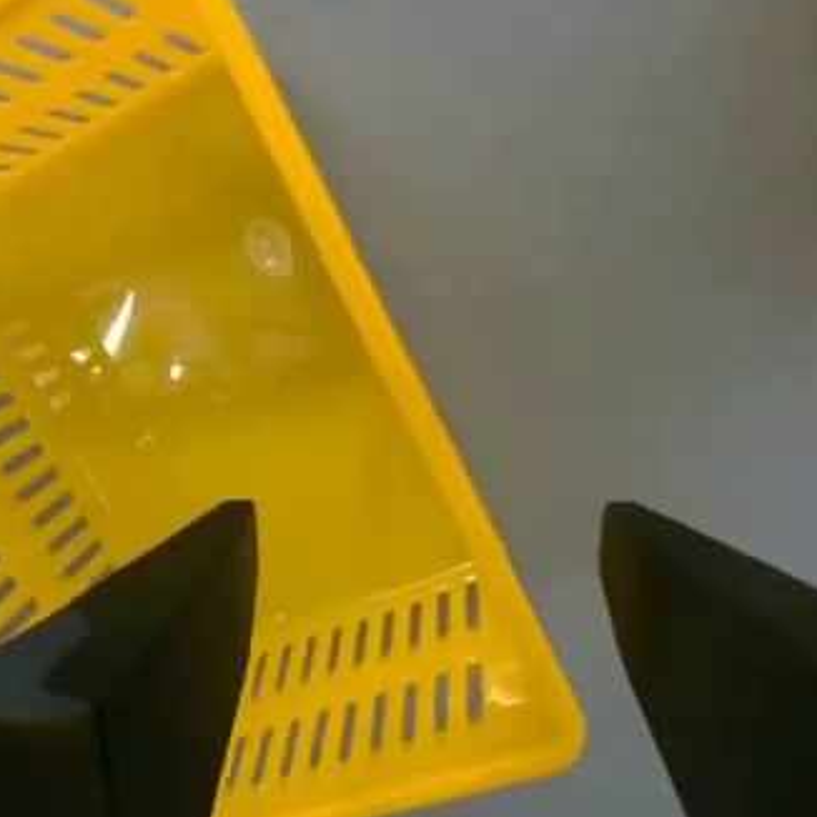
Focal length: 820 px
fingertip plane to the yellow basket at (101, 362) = 5.1 inches
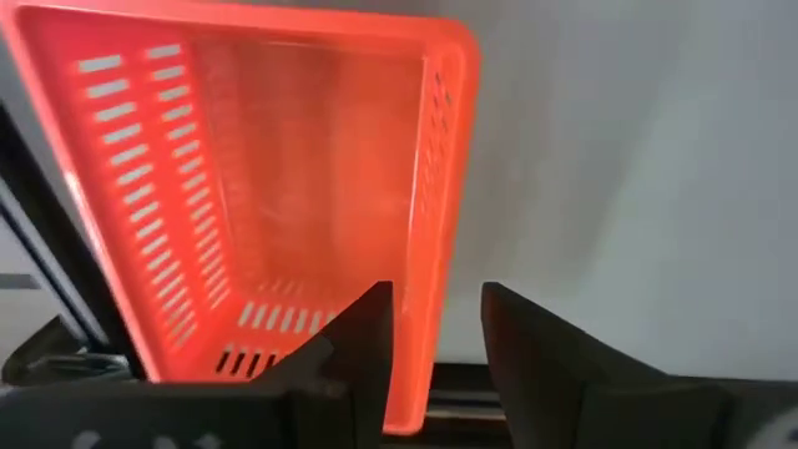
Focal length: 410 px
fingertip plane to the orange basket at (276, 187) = 4.3 inches
